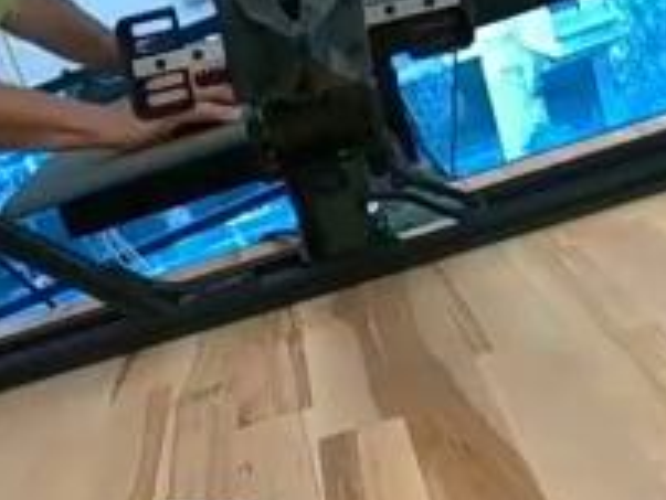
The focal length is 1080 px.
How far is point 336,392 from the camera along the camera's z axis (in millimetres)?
605

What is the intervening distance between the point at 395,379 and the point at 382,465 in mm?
93

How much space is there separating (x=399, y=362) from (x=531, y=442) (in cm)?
13.6

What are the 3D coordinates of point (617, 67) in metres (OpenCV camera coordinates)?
(0.748, -0.484, 3.214)

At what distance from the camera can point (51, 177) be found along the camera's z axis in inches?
48.78

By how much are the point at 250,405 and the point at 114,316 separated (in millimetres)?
226

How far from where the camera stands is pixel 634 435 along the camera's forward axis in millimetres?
483

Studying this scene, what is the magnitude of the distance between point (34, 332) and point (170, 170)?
0.34 metres

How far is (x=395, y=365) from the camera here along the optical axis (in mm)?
619

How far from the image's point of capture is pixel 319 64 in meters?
0.55

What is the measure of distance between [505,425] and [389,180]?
0.33m

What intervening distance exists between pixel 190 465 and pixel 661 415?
23.0cm

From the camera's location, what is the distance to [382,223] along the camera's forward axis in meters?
0.79

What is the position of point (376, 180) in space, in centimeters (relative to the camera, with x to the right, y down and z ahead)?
(2.6, -4.8, 79.4)

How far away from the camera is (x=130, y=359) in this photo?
75.8 cm

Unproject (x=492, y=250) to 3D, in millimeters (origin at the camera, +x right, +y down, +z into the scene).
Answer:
(101, 2, 754)

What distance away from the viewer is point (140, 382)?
70.7 cm

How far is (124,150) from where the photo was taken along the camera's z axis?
119.3cm
